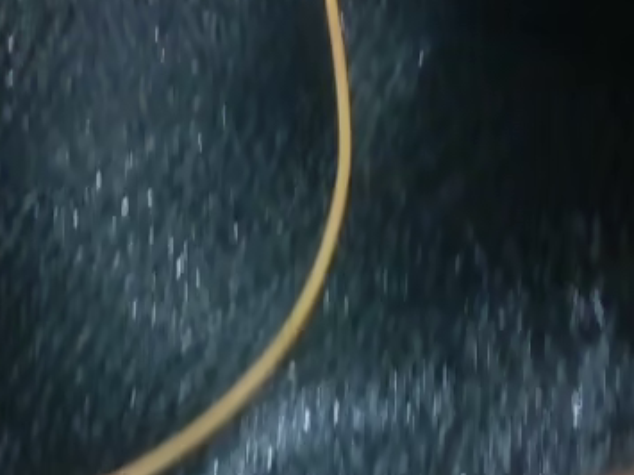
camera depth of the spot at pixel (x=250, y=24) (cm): 52.8
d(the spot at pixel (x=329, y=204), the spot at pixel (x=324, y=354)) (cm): 7.3
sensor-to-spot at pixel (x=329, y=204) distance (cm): 48.7
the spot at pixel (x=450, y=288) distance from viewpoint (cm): 46.2
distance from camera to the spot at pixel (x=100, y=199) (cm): 48.8
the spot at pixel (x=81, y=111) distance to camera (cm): 50.7
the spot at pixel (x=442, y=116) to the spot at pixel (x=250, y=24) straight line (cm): 10.4
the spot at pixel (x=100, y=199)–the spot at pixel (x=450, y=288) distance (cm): 16.1
